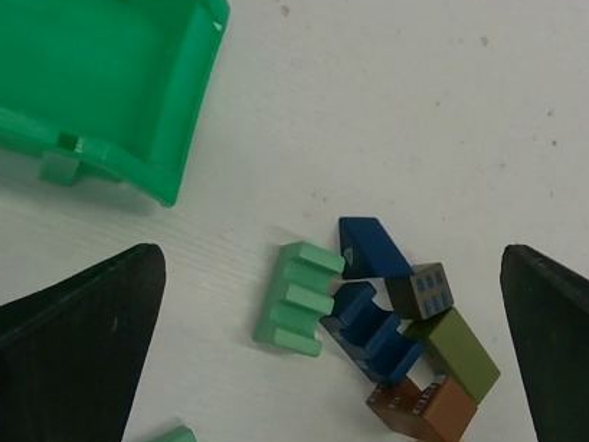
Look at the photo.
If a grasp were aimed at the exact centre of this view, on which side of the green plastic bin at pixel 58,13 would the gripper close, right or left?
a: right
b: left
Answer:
a: right
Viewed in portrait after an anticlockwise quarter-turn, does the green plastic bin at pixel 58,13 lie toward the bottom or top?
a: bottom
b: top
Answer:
a: bottom
